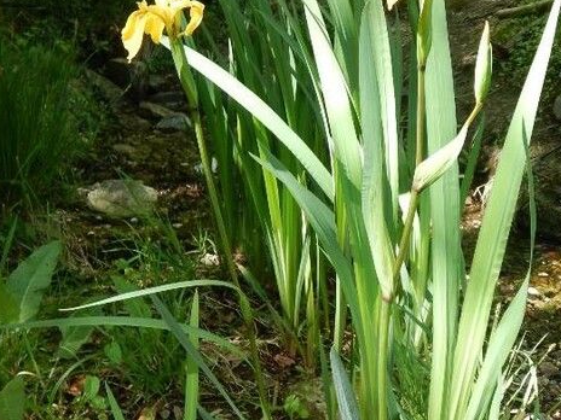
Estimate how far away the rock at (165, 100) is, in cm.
374.8
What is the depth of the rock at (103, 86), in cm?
367.2
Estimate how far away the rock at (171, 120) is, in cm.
320.3
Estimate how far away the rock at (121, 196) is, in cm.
216.2
